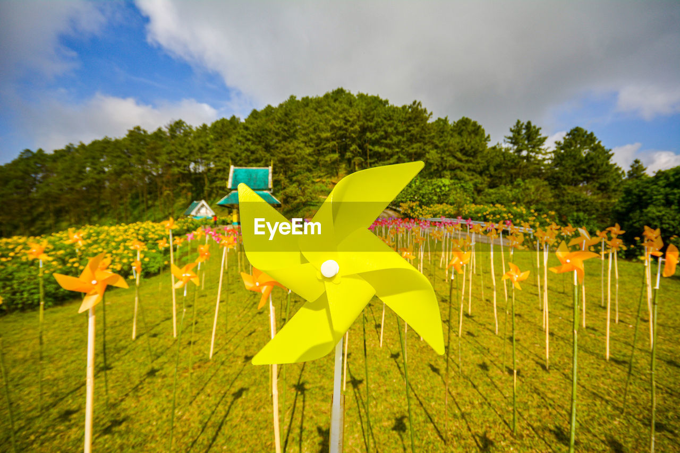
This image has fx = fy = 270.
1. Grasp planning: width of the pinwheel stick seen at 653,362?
1.4 centimetres.
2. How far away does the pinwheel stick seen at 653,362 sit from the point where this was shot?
91.0 centimetres.
